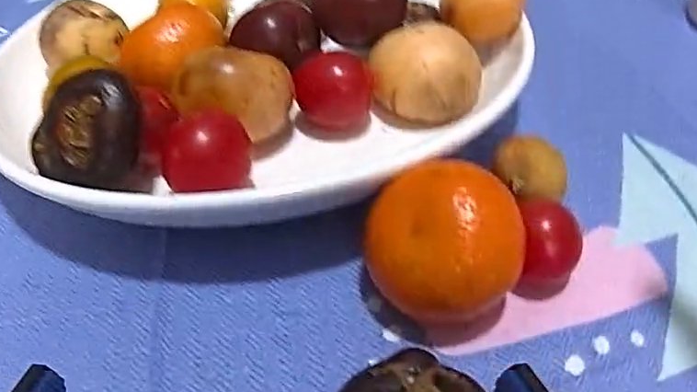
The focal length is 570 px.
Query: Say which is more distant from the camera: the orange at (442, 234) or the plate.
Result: The plate
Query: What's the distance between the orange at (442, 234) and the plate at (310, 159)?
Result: 80 mm
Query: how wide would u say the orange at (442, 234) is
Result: 44 mm
